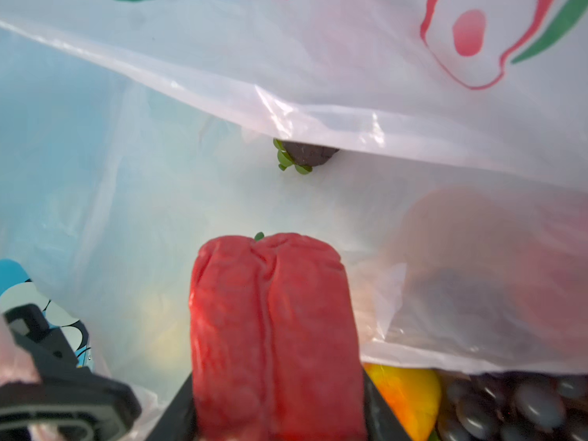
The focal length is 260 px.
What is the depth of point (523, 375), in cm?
12.9
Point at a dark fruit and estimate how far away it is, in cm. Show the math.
Position in the image: (476, 414)
Edge pixels: (465, 429), (489, 404)
Size in pixels = sqrt((489 - 465)^2 + (429 - 404)^2) = 35 px
True size ≈ 1.7 cm
Distance from the camera = focal length * true size / size in pixels = 260 * 1.7 / 35 = 12.6 cm
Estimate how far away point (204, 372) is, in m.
0.070
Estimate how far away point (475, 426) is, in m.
0.132
